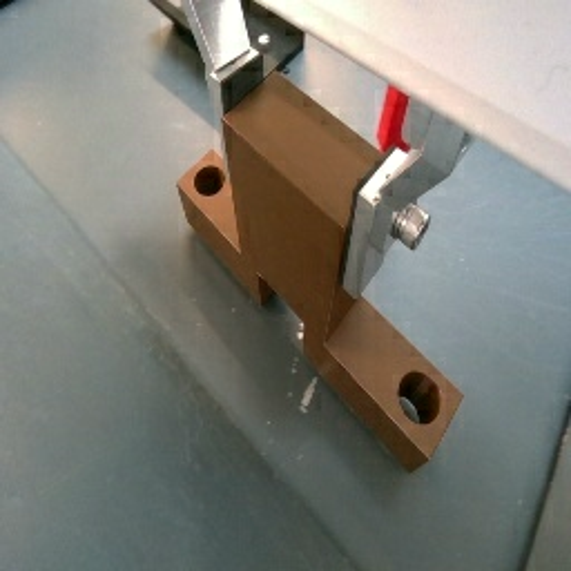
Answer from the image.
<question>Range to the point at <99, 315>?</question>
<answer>204 mm</answer>
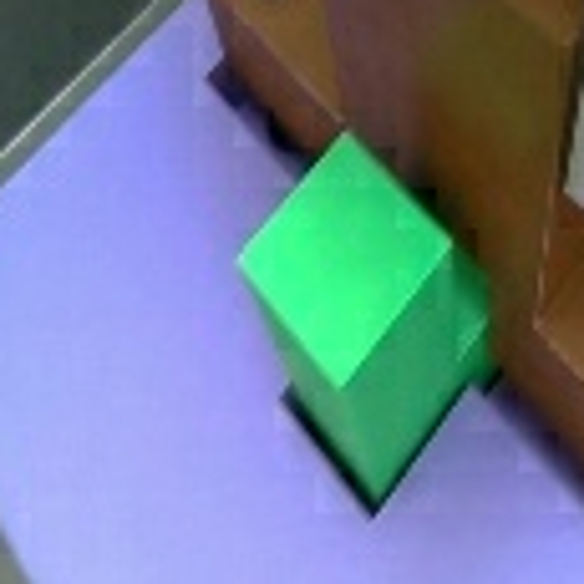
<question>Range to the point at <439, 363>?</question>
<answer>174 mm</answer>
